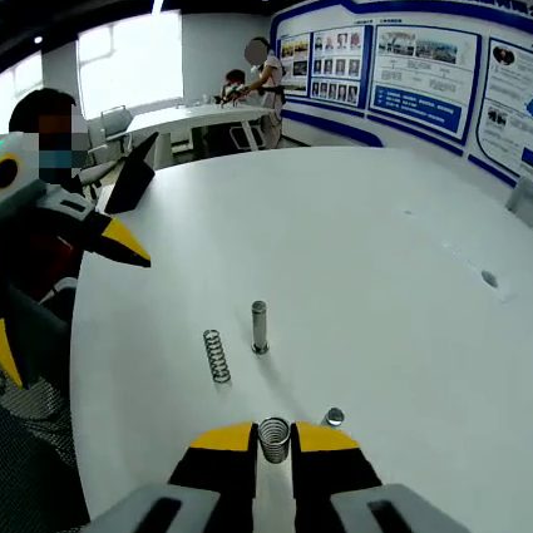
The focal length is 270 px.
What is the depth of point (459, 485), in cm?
14.6
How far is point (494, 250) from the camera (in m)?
0.411
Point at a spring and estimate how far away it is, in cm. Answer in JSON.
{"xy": [213, 346], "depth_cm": 23.7}
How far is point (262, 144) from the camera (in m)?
2.133
